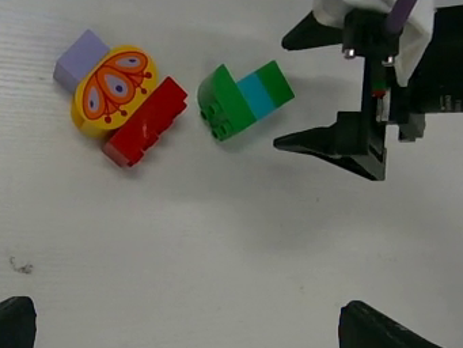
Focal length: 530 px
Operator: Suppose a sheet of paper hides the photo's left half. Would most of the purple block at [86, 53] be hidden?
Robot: yes
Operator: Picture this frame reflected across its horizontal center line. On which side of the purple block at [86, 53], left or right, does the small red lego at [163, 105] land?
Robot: right
